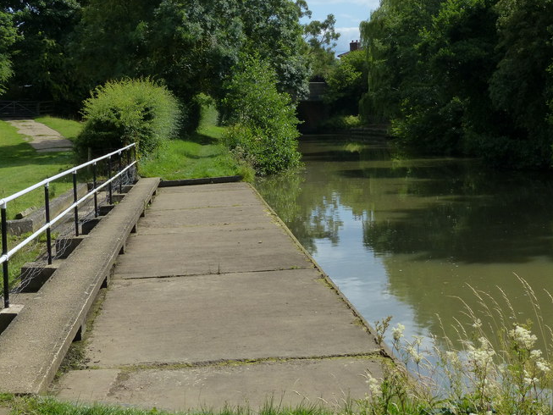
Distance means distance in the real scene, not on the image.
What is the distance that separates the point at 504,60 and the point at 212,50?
38.1 feet

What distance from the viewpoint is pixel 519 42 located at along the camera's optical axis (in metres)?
23.9

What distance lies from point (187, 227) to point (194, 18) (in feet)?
61.9

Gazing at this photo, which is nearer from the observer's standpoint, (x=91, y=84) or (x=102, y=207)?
(x=102, y=207)

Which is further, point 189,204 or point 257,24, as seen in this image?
point 257,24

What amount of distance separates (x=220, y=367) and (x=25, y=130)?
34354 millimetres

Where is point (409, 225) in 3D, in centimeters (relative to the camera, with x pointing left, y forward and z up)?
(-278, 1605, -38)

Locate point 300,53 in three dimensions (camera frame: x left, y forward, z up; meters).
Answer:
(-1.36, 43.81, 8.81)

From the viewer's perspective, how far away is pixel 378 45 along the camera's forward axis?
150 feet

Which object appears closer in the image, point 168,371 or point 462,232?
point 168,371

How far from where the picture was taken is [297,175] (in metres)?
28.0

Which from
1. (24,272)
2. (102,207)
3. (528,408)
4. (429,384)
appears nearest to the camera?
(528,408)

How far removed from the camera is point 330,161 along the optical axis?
3570cm

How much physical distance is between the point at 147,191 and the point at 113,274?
732 centimetres

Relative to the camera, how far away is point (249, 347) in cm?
605

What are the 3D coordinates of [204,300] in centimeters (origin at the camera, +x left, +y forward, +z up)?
(72, 759, -92)

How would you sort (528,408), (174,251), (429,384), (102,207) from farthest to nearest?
(102,207) → (174,251) → (429,384) → (528,408)

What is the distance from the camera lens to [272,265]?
9176mm

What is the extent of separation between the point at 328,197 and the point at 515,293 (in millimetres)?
12067

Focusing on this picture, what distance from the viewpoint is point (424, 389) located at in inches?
168

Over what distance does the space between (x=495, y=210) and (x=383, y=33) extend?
30.1 metres

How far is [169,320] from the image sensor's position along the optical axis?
6870 millimetres

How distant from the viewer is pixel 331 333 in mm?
6425
